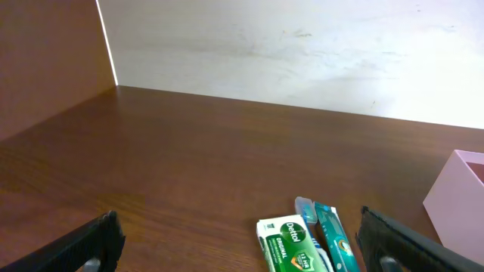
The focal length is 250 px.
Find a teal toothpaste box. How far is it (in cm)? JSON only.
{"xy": [343, 259], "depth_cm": 24.7}
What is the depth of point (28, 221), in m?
0.308
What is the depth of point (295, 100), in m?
0.631
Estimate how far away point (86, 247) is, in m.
0.074
